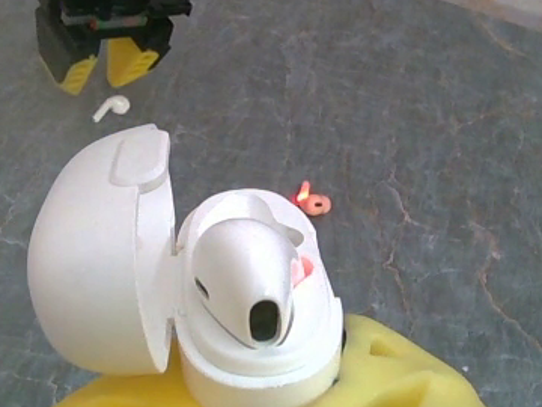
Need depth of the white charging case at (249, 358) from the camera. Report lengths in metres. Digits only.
0.068

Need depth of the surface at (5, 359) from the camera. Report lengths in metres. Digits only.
0.341

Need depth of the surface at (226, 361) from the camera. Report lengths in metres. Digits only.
0.068

